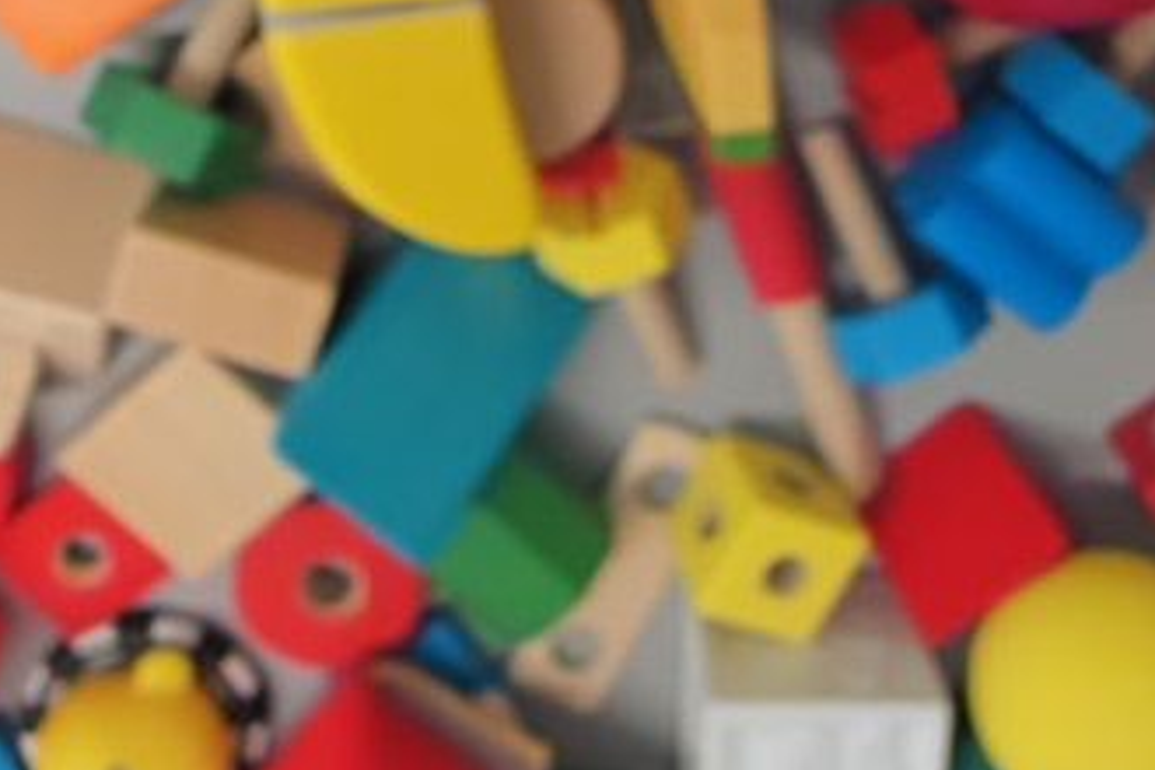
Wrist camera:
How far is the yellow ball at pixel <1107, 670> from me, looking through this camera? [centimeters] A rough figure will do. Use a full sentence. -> The z-distance from the camera to the yellow ball at pixel <1107, 670> is 39 cm.
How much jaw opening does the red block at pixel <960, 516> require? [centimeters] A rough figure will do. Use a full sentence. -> From the image, the width of the red block at pixel <960, 516> is estimated at 4 cm.
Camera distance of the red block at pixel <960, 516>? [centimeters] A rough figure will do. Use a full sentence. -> Relative to the camera, the red block at pixel <960, 516> sits at a depth of 42 cm.
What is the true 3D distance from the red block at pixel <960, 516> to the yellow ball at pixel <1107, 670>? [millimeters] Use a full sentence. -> Between the red block at pixel <960, 516> and the yellow ball at pixel <1107, 670>, the distance is 47 mm.
